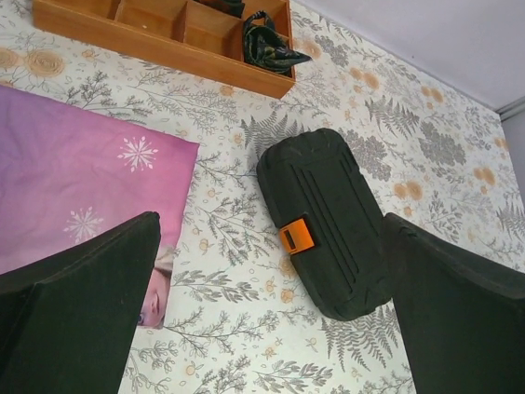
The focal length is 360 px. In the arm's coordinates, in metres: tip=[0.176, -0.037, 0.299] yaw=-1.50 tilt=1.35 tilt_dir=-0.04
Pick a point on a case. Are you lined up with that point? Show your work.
Case: pixel (335, 227)
Spot straight below the gripper: (142, 298)
Error right in the picture: about 0.210 m
Error up in the picture: about 0.091 m
Picture right, in the arm's axes = (cos(yaw), sin(yaw)) = (cos(-1.50), sin(-1.50)) = (0.071, -0.997)
Picture up, in the arm's axes = (-sin(yaw), cos(yaw)) = (0.997, 0.071)
Move = error right * picture right + error up * picture up = 0.210 * (0.071, -0.997) + 0.091 * (0.997, 0.071) = (0.106, -0.203) m
Goal = tip + move = (0.176, -0.037) + (0.106, -0.203) = (0.282, -0.240) m
Length of the move = sqrt(0.106^2 + (-0.203)^2) = 0.229 m
Lined up (within 0.02 m)? 0.229 >= 0.02, so no
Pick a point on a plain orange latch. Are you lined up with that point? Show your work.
Plain orange latch: pixel (295, 237)
Spot straight below the gripper: (142, 298)
Error right in the picture: about 0.165 m
Error up in the picture: about 0.079 m
Picture right, in the arm's axes = (cos(yaw), sin(yaw)) = (cos(-1.50), sin(-1.50)) = (0.071, -0.997)
Picture up, in the arm's axes = (-sin(yaw), cos(yaw)) = (0.997, 0.071)
Move = error right * picture right + error up * picture up = 0.165 * (0.071, -0.997) + 0.079 * (0.997, 0.071) = (0.090, -0.159) m
Goal = tip + move = (0.176, -0.037) + (0.090, -0.159) = (0.266, -0.196) m
Length of the move = sqrt(0.090^2 + (-0.159)^2) = 0.183 m
Lined up (within 0.02 m)? 0.183 >= 0.02, so no
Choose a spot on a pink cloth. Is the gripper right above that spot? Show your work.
Pink cloth: pixel (61, 180)
Spot straight below the gripper: (142, 298)
Error right in the picture: about -0.098 m
Error up in the picture: about 0.098 m
Picture right, in the arm's axes = (cos(yaw), sin(yaw)) = (cos(-1.50), sin(-1.50)) = (0.071, -0.997)
Picture up, in the arm's axes = (-sin(yaw), cos(yaw)) = (0.997, 0.071)
Move = error right * picture right + error up * picture up = -0.098 * (0.071, -0.997) + 0.098 * (0.997, 0.071) = (0.091, 0.105) m
Goal = tip + move = (0.176, -0.037) + (0.091, 0.105) = (0.267, 0.068) m
Length of the move = sqrt(0.091^2 + 0.105^2) = 0.139 m
Lined up (within 0.02 m)? 0.139 >= 0.02, so no
